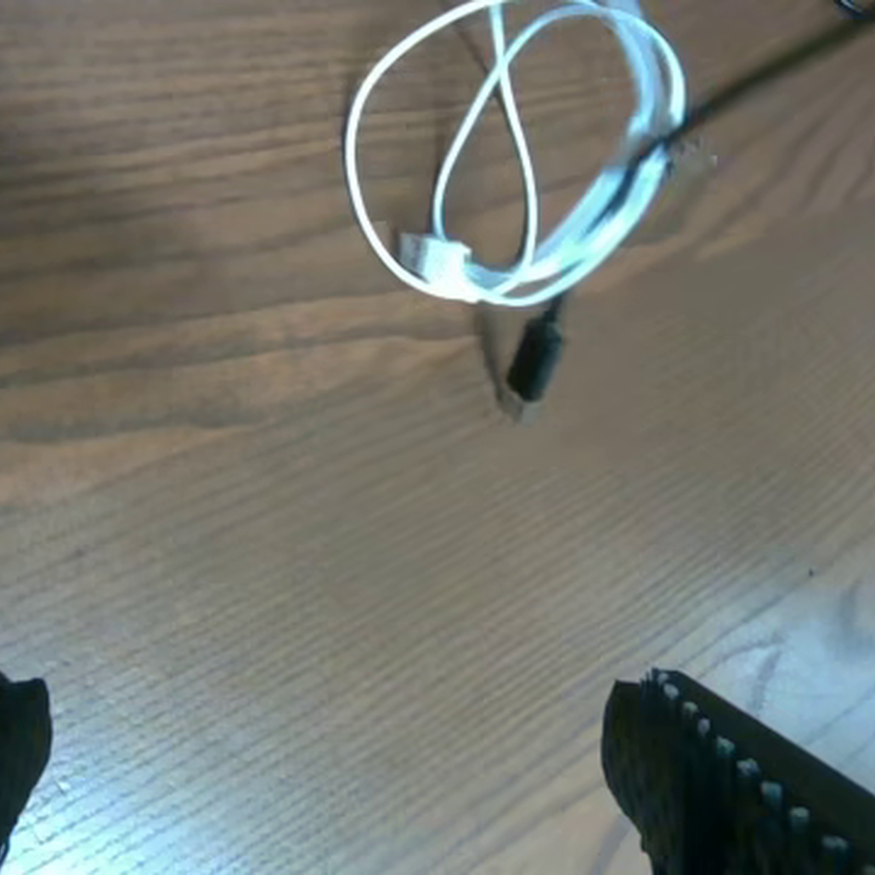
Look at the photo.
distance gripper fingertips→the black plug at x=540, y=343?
23.1 cm.

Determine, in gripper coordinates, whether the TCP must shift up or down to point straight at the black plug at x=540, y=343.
Down.

